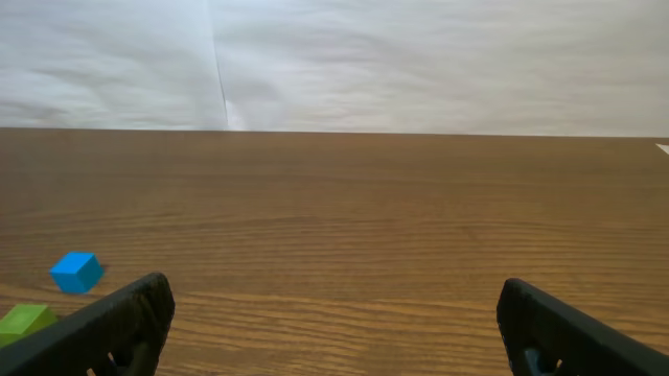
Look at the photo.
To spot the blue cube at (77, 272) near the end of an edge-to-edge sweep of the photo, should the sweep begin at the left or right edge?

Right.

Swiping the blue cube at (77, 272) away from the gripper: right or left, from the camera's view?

Left.

